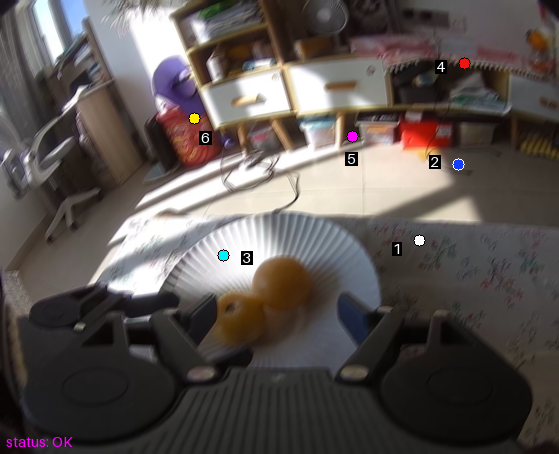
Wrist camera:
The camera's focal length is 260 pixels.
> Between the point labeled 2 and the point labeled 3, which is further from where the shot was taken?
That's the point labeled 2.
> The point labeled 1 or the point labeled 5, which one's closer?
Should be the point labeled 1.
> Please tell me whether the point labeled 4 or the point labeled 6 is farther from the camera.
The point labeled 6 is farther.
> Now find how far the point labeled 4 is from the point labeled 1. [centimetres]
They're about 89.6 cm apart.
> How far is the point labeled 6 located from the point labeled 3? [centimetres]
It comes to 112.7 cm.
